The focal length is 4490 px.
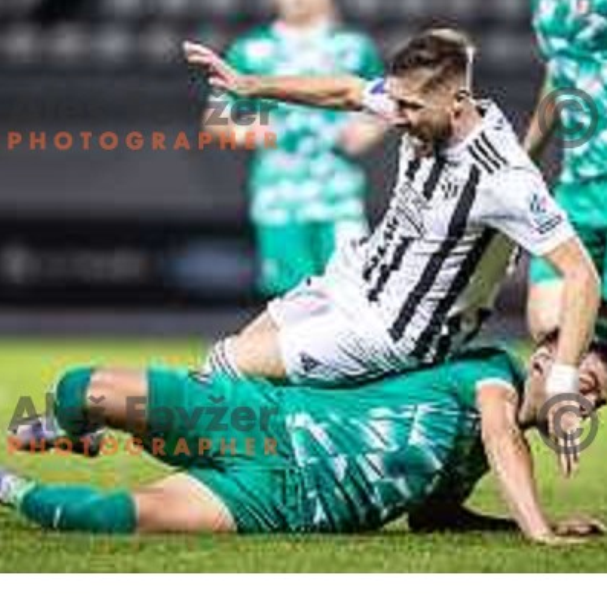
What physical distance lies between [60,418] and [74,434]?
14cm

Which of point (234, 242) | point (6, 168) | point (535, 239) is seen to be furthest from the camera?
point (234, 242)

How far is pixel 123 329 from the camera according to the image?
18.9 metres

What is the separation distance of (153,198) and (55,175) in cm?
228

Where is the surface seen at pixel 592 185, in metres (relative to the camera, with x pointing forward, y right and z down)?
(12.73, 0.82, -0.33)

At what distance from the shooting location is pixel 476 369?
38.0 feet

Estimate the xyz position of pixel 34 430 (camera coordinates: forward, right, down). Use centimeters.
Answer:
(1240, -74, 35)

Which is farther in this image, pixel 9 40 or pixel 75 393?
pixel 9 40

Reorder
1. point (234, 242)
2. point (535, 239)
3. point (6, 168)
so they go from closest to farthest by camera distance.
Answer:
point (535, 239) < point (6, 168) < point (234, 242)

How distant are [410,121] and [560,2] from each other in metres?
1.45

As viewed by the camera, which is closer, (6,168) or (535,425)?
(535,425)

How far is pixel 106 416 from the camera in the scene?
11513mm

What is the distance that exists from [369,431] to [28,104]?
2.82m

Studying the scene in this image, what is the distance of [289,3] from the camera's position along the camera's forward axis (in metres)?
13.7

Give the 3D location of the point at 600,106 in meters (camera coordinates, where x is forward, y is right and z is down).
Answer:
(12.81, 0.85, -0.56)

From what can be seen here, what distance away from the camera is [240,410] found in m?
11.7

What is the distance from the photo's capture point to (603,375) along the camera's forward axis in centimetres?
1232

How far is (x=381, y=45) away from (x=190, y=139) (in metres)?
0.82

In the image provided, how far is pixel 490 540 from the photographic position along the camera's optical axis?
11511 mm

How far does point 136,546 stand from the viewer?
11290 millimetres

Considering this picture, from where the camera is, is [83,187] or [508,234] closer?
[508,234]

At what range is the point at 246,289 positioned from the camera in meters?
18.7

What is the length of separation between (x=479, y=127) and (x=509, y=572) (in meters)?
1.22
